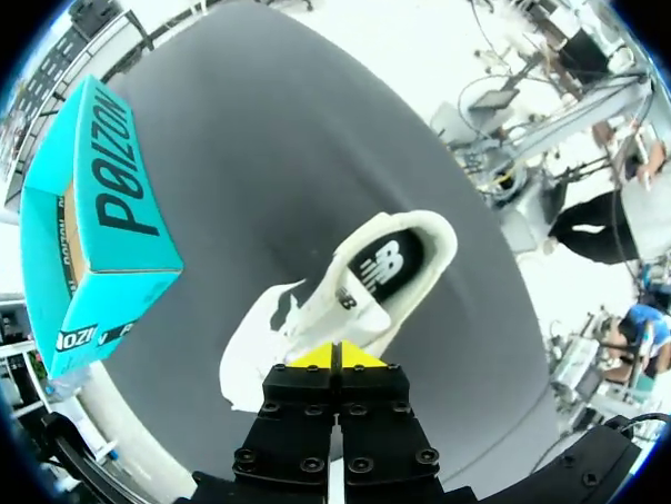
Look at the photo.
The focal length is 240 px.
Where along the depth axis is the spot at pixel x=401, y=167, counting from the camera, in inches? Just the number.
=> 11.0
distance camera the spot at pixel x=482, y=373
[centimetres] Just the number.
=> 26.7
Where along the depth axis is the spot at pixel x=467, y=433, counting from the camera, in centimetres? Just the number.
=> 25.9
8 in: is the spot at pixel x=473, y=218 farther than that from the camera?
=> Yes.
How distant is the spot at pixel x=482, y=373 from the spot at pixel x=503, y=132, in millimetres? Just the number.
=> 1131
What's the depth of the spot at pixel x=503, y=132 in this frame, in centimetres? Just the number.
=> 82.7
